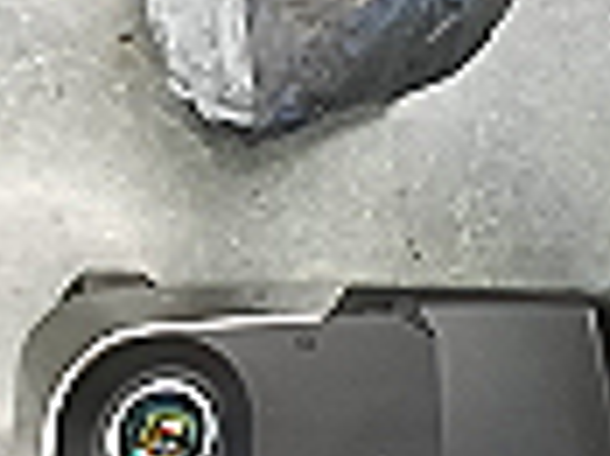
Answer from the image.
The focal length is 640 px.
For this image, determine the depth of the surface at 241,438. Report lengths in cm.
37 cm.
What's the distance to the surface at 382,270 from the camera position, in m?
About 0.71 m.
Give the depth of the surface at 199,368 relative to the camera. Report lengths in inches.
15 in.
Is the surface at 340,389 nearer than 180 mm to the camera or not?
no
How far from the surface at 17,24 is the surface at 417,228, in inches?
The distance is about 18 in.
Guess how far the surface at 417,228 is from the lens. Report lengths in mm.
Around 733 mm.
